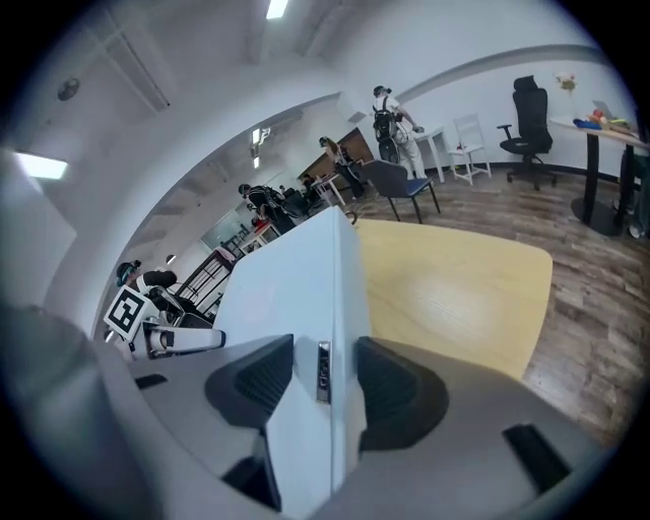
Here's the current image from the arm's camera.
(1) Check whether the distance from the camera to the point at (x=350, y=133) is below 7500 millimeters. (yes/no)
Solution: Yes
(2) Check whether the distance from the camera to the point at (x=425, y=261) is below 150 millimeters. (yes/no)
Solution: No
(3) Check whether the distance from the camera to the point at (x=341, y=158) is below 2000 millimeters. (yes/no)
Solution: No
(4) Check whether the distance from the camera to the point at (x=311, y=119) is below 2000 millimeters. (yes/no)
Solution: No
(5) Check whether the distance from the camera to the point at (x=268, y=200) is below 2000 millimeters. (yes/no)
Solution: No
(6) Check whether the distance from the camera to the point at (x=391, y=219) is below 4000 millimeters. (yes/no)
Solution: Yes
